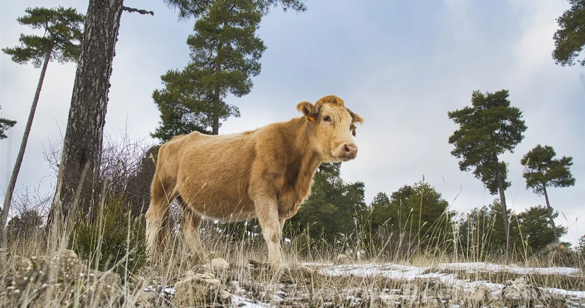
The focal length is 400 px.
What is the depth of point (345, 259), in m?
7.406
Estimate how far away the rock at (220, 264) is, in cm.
416.4
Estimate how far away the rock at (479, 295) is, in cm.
335.0
